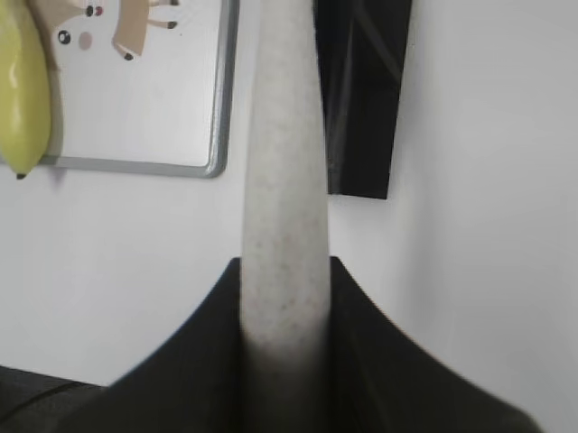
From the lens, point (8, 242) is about 342 millimetres away.
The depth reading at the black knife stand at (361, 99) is 291 millimetres.
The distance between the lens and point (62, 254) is 335 millimetres.
